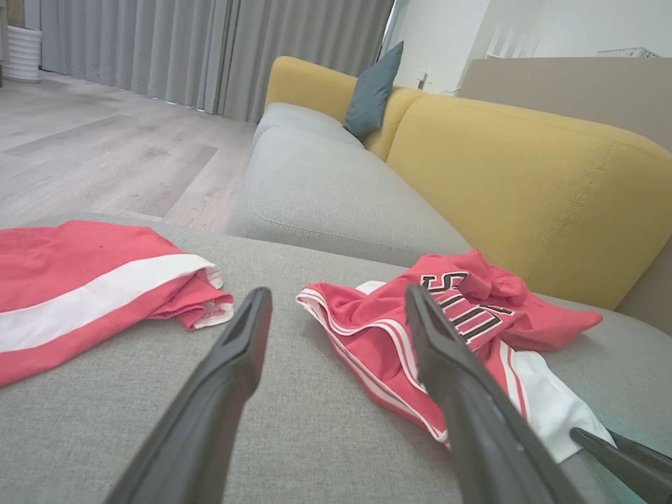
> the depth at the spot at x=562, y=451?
26 cm
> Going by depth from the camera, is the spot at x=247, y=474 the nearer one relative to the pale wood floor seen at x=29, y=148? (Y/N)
Y
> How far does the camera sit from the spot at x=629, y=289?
76 cm
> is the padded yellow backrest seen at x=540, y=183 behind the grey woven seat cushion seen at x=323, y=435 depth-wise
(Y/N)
Y
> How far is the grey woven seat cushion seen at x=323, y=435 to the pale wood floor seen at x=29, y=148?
189 cm
